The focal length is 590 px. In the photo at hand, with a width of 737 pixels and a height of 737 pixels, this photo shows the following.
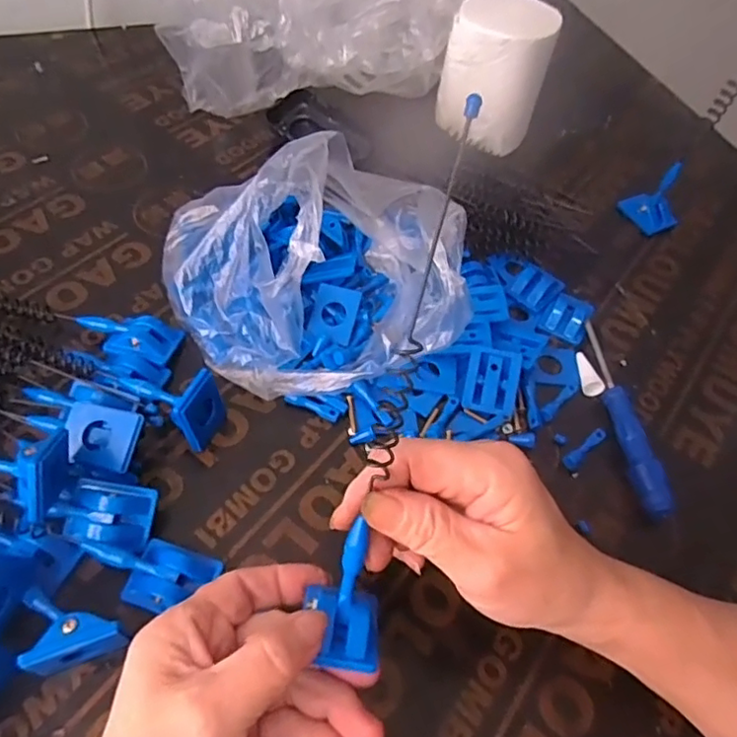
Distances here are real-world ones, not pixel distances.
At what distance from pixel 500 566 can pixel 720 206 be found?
0.475 metres

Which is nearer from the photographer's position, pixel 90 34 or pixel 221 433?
pixel 221 433

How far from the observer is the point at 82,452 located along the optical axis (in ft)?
1.116

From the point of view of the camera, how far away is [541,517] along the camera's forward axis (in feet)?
0.798

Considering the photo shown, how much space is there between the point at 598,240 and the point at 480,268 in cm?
13.3

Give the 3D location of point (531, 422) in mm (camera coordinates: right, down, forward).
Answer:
(109, 36, 397)

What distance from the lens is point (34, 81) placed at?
0.576 meters

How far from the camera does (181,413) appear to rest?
1.120 ft

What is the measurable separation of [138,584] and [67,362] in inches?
5.85

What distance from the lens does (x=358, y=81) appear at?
1.946 ft

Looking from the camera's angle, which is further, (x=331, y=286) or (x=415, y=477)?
(x=331, y=286)

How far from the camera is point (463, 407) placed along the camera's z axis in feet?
1.306

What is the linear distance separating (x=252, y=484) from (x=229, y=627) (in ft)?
0.360

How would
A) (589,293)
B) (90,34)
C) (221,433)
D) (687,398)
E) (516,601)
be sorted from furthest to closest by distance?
(90,34)
(589,293)
(687,398)
(221,433)
(516,601)

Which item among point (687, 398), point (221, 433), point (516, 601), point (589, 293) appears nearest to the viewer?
point (516, 601)

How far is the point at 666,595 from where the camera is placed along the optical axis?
0.267 m

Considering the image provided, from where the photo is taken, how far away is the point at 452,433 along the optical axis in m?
0.386

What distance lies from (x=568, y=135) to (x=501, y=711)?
0.533 m

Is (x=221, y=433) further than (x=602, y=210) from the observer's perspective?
No

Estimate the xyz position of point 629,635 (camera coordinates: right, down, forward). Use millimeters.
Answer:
(112, 115, 258)

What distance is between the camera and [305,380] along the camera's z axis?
382 millimetres

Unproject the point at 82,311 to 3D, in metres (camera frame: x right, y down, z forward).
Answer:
(-0.204, -0.041, 0.420)

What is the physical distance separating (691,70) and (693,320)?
0.666 m
